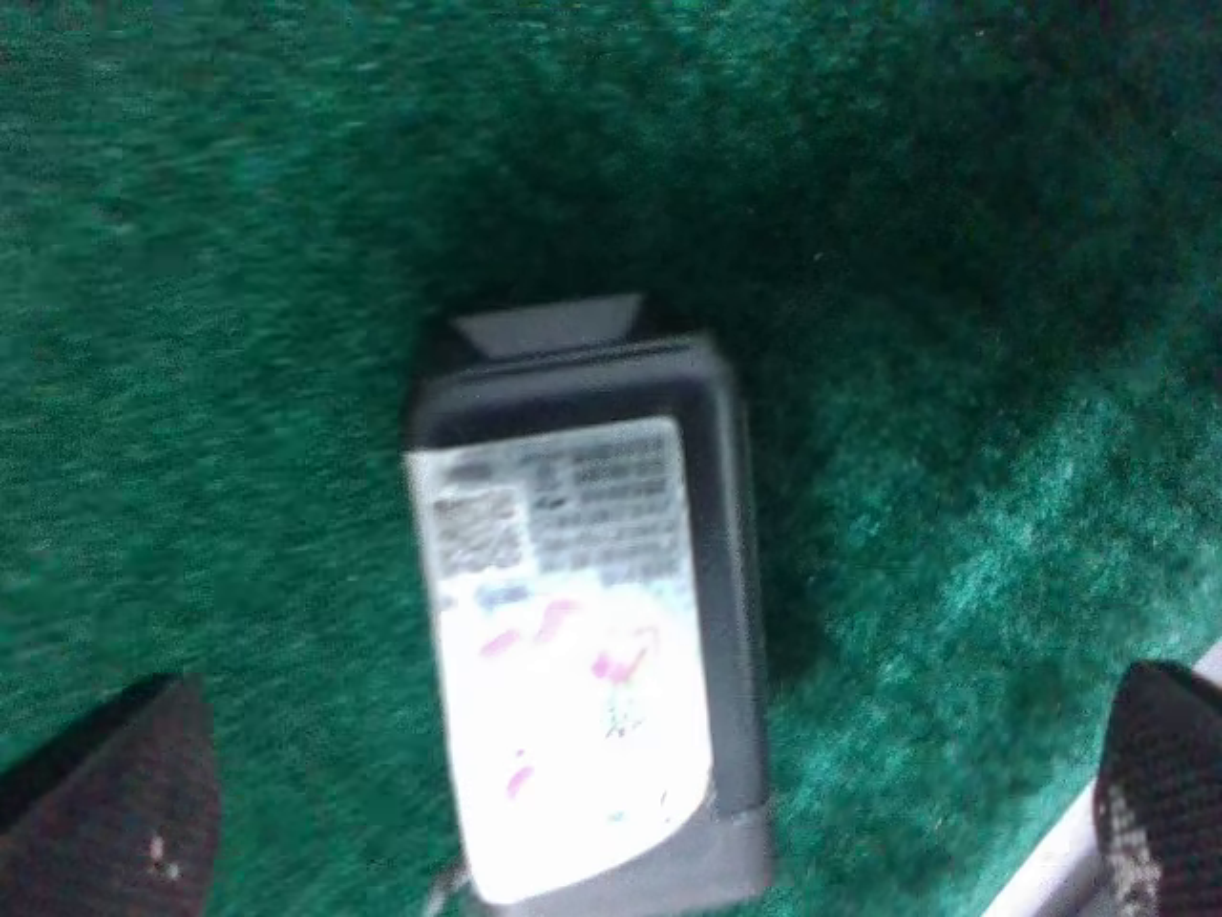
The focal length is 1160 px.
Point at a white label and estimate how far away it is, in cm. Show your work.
Pixel: (554, 533)
Edges: (442, 680), (699, 644)
Size in pixels = sqrt((699 - 442)^2 + (680 - 644)^2) = 260 px
Actual size ≈ 3.2 cm
Distance from the camera = focal length * actual size / size in pixels = 1160 * 3.2 / 260 = 14.3 cm
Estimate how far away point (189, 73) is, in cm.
15.8
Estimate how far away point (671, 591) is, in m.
0.144
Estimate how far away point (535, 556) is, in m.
0.140
